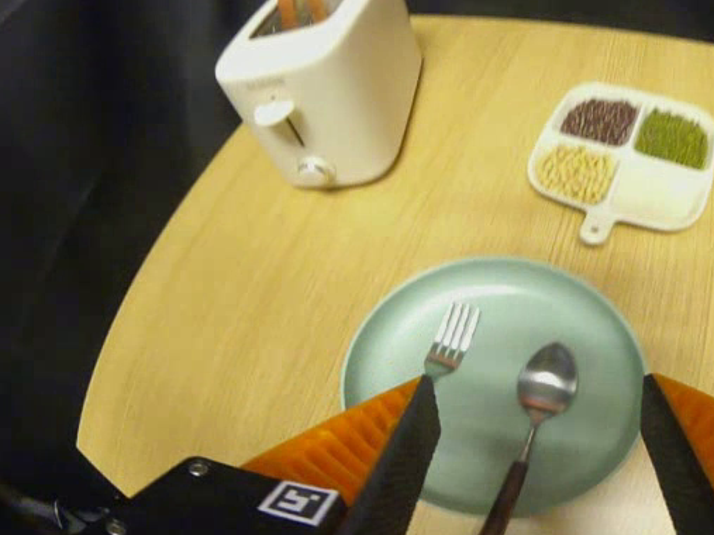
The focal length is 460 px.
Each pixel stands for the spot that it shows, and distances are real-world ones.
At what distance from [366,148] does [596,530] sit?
399 millimetres

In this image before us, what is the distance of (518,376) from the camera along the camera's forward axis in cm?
30.5

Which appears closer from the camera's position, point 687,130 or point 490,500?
point 490,500

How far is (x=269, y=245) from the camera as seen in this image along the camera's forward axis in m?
0.474

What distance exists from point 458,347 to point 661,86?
39.2cm

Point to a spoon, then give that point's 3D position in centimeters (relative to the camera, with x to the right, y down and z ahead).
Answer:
(540, 407), at (11.4, 11.3, 28.4)

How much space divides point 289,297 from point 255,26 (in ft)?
0.921

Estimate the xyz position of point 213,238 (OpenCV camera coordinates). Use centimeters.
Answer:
(-16.8, -3.0, 51.4)

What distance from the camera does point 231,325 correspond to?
0.446 meters

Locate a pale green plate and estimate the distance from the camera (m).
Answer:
[586,335], 0.293 m

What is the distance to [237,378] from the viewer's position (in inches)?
16.33

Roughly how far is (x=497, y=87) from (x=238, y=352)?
42.6 cm

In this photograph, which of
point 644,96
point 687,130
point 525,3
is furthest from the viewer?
point 525,3

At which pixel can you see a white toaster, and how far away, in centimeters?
(328, 75), 32.6 centimeters

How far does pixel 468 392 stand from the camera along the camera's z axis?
1.039 ft

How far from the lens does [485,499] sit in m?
0.268

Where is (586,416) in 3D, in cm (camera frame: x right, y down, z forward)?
(14.2, 12.1, 27.1)

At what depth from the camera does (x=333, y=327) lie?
395 millimetres

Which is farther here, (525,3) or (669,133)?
(525,3)

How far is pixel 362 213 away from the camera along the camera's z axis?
1.460 feet

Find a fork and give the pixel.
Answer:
[452, 340]
